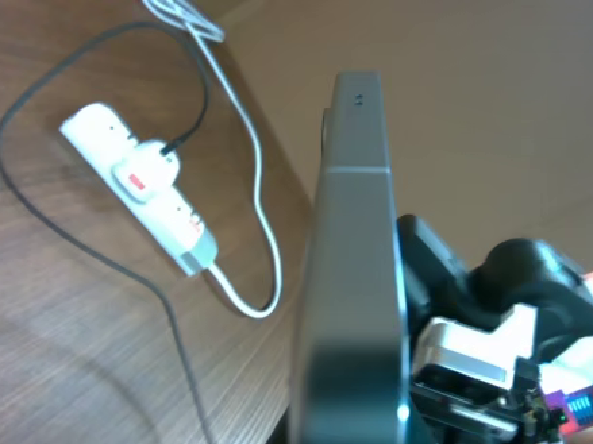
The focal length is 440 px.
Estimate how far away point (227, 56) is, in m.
0.85
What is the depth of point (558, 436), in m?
1.85
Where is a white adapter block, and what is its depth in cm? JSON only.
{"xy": [137, 170], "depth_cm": 42.5}
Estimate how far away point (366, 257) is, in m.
0.07
